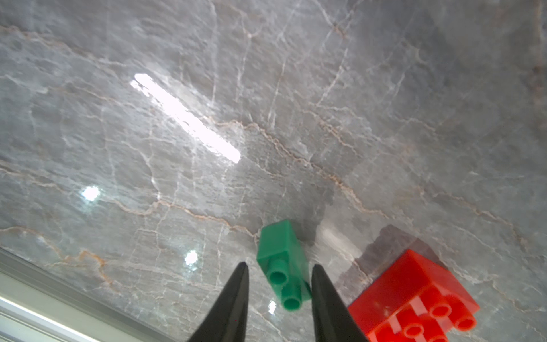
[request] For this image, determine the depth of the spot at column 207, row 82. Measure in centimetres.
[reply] 7.6 centimetres, roughly.
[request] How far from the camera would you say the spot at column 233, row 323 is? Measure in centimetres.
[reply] It's 7.3 centimetres away.
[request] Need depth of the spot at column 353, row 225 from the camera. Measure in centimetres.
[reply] The camera is 9.9 centimetres from the spot at column 353, row 225.
